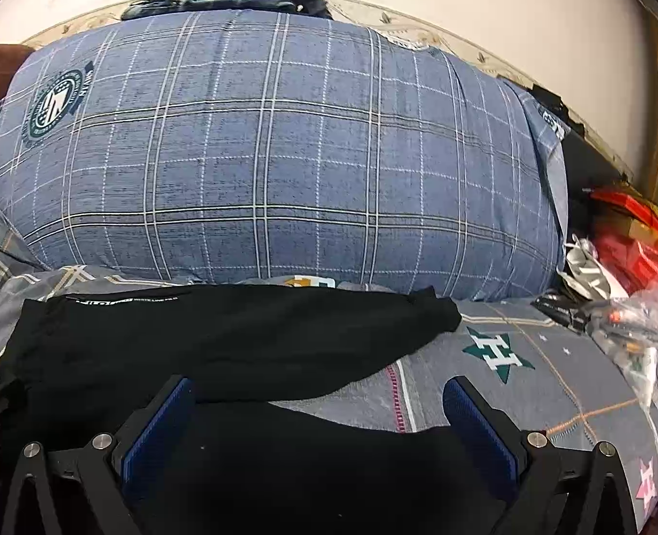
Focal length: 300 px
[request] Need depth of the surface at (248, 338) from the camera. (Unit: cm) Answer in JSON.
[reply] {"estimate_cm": 24.9}
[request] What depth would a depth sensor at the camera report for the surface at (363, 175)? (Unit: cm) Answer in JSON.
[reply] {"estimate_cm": 41.0}
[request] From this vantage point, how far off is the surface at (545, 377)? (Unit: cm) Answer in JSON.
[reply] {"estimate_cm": 27.4}
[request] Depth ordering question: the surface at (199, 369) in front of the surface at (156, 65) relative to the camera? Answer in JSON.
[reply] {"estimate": true}
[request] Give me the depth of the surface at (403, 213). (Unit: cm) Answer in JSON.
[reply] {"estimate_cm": 42.7}
